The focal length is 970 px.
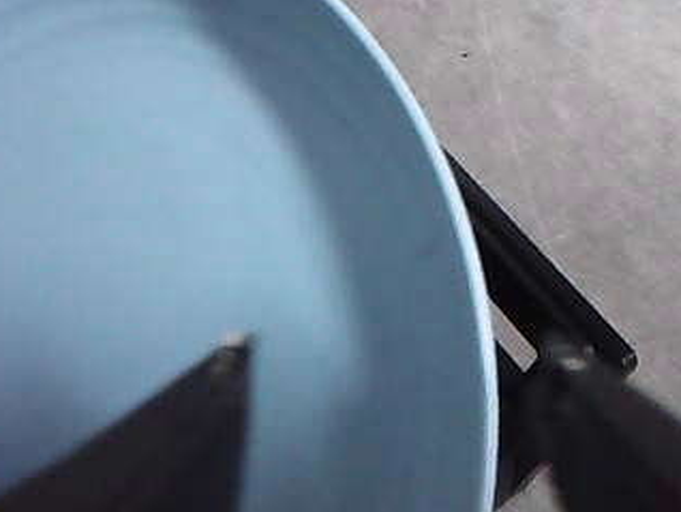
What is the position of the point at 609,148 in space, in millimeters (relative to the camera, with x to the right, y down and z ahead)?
(148, -59, 525)

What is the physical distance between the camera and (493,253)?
1.048 feet

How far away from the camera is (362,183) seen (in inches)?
7.10

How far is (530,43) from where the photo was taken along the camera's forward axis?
1.874 ft

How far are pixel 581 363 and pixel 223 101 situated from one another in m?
0.102

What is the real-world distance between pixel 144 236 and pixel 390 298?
57 millimetres

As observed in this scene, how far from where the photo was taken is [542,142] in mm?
507

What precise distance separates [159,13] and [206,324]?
6.4 centimetres

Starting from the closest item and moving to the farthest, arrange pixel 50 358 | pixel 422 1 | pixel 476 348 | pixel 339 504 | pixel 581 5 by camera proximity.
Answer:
1. pixel 476 348
2. pixel 339 504
3. pixel 50 358
4. pixel 422 1
5. pixel 581 5

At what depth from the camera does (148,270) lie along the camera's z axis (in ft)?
0.666

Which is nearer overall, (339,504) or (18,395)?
(339,504)

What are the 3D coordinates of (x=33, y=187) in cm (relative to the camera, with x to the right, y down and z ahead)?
(-6.6, -1.5, 21.4)

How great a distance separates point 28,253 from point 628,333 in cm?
29.3

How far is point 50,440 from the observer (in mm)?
209

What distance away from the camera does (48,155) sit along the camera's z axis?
0.697 ft

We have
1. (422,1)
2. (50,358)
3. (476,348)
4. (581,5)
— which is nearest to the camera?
(476,348)

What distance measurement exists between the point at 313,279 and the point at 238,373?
0.222 feet

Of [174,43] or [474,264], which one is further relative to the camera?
[174,43]

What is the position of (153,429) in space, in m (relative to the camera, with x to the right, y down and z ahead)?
(-0.019, 0.018, 0.104)

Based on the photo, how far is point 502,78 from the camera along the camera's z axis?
53.6 cm

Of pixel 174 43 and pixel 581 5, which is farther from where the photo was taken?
pixel 581 5

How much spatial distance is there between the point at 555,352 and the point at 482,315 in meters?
0.037

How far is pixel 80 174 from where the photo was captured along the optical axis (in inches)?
8.25
